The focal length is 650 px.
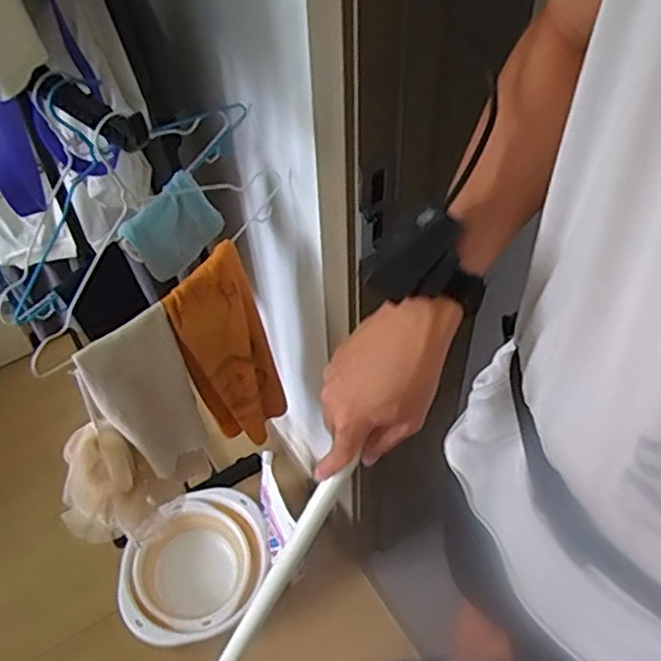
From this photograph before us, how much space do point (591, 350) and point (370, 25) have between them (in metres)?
0.345

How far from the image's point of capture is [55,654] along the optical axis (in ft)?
4.132

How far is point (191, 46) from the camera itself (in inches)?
34.72

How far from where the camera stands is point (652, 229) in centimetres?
31.3

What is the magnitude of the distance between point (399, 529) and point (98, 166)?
101.3cm

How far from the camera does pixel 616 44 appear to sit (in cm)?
30.7

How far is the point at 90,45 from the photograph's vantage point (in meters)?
0.767

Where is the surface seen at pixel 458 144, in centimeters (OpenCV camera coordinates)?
(13.5, -20.0, 71.0)

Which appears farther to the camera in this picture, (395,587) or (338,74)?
(395,587)

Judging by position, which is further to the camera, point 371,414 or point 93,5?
point 93,5

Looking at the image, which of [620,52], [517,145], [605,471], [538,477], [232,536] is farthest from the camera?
[232,536]

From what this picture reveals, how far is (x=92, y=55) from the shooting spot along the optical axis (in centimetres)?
77.9

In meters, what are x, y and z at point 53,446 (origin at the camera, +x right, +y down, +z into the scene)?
(-0.680, 0.283, 1.534)

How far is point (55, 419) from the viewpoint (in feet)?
5.078

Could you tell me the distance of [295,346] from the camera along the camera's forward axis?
45.06 inches

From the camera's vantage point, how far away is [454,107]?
2.226ft

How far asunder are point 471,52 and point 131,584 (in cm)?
110.0

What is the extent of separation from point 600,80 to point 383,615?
1.261 meters

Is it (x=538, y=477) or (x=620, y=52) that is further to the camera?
(x=538, y=477)

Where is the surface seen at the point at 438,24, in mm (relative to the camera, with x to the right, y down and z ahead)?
(97, -279, 602)

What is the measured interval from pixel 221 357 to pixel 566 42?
23.93 inches

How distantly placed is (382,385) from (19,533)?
132.5cm

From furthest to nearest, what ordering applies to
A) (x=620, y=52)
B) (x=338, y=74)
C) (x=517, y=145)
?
(x=338, y=74) > (x=517, y=145) > (x=620, y=52)
